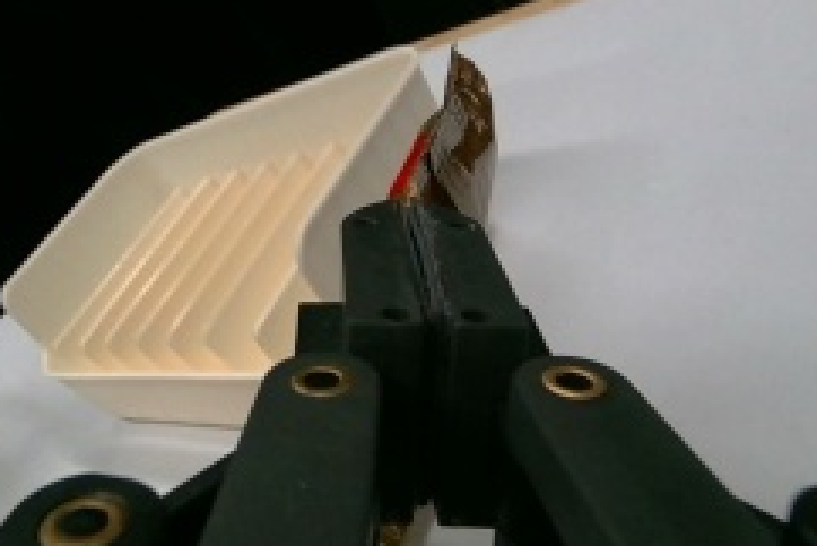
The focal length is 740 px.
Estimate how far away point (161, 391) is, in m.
0.330
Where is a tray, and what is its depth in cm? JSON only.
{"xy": [184, 195], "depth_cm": 44.3}
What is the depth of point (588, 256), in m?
0.294
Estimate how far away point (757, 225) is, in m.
0.256
